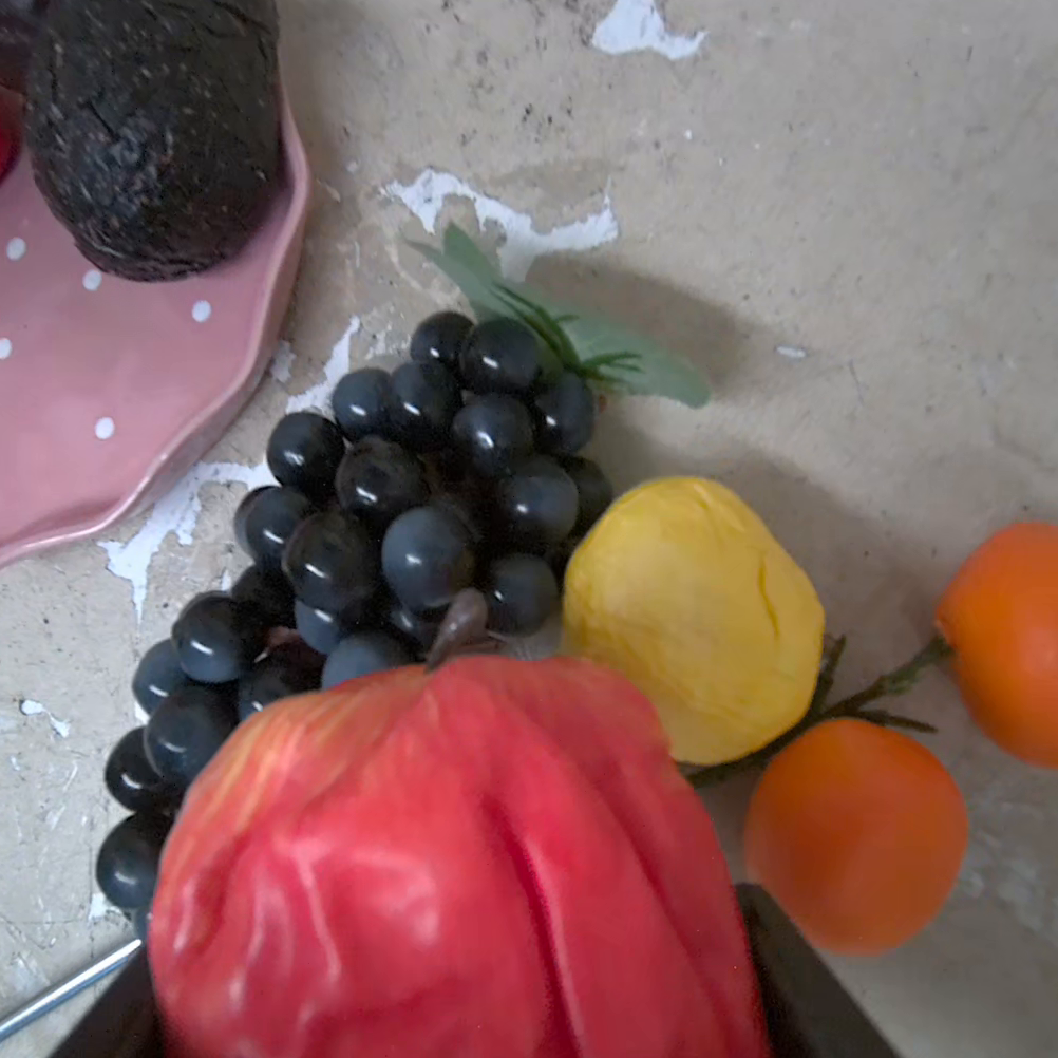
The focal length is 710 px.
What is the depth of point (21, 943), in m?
0.201
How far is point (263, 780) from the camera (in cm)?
7.3
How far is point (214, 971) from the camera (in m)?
0.066
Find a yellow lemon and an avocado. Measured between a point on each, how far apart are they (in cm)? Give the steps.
Yellow lemon: pixel (693, 606), depth ~ 13.0 cm
Avocado: pixel (151, 131), depth ~ 15.9 cm
Gap in the image plane ~ 14.7 cm
Depth gap = 15.9 - 13.0 = 2.9 cm
Distance = sqrt(gap in the image plane**2 + depth gap**2) = sqrt(14.7**2 + 2.9**2) = 15.0 cm
